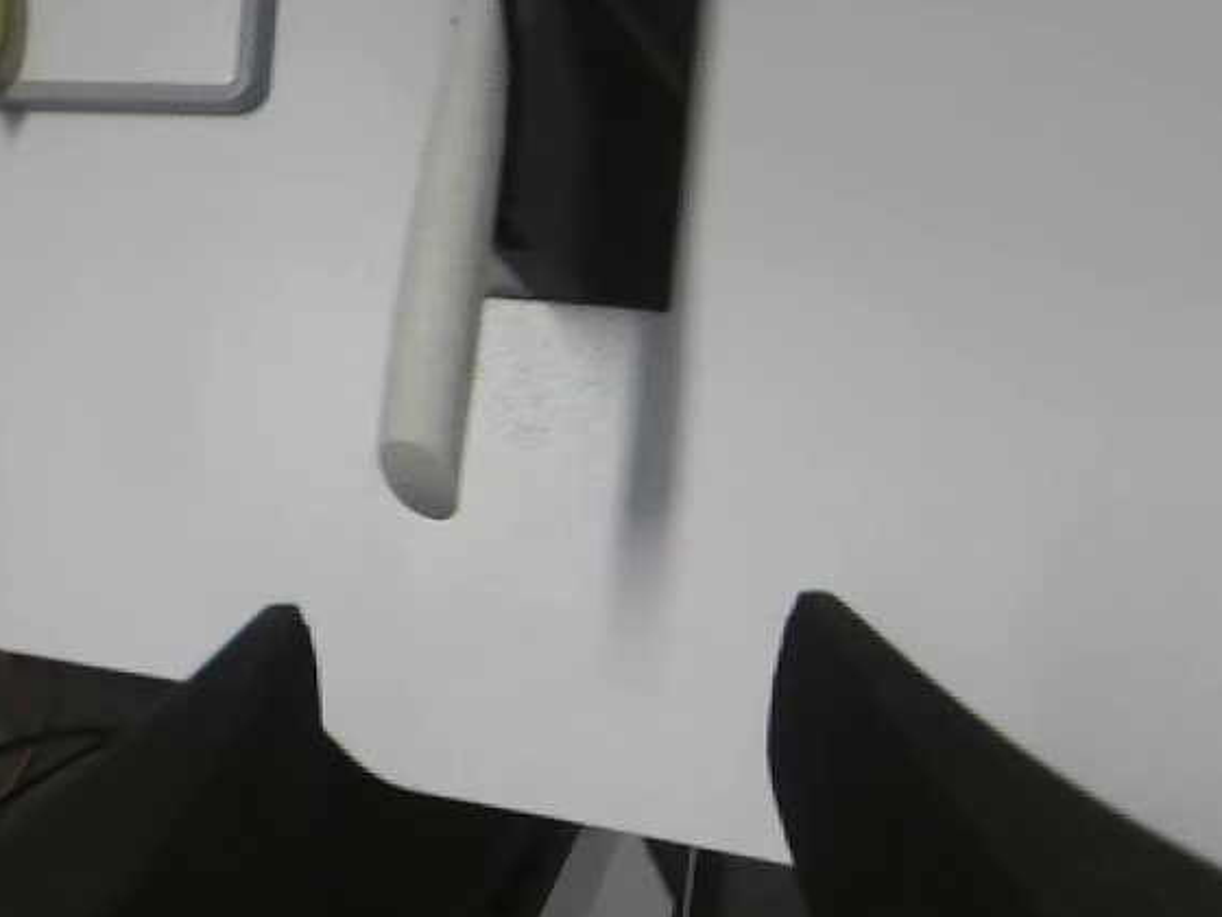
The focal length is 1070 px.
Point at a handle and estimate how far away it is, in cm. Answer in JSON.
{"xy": [454, 204], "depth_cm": 24.7}
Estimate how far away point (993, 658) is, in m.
0.352
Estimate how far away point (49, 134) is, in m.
0.432
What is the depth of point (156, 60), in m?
0.421
